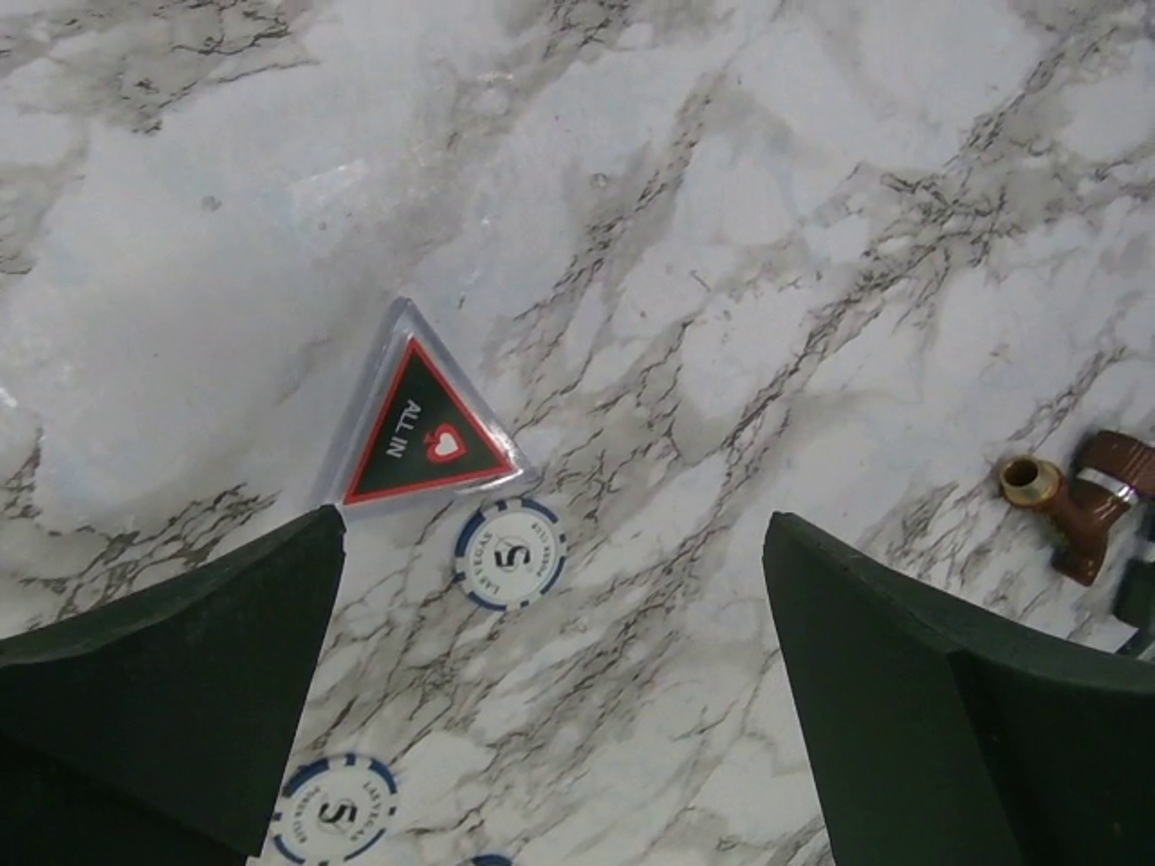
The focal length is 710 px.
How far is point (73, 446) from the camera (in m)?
0.180
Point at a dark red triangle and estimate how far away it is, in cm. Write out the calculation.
Location: (430, 442)
Edge pixels: (376, 419), (508, 473)
Size in pixels = √((508 - 376)² + (473 - 419)²) = 143 px
True size ≈ 4.5 cm
Distance from the camera = focal length × true size / size in pixels = 710 × 4.5 / 143 = 22.3 cm
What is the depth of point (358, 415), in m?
0.211
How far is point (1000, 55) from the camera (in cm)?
29.7
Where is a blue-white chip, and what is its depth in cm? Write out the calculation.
Location: (511, 545)
Edge pixels: (469, 595), (552, 512)
Size in pixels = √((552 - 469)² + (595 - 512)²) = 117 px
True size ≈ 3.9 cm
Distance from the camera = focal length × true size / size in pixels = 710 × 3.9 / 117 = 23.7 cm
